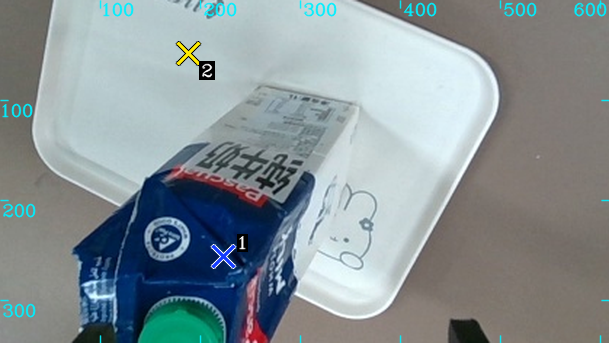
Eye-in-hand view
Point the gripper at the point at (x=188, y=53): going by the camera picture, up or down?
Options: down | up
up
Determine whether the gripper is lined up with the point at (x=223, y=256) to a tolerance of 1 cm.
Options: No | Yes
No
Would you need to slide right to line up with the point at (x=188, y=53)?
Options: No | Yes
No
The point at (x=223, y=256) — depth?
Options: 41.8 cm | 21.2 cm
21.2 cm
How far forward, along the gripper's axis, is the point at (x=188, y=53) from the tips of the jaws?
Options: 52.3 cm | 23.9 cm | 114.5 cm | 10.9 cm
23.9 cm
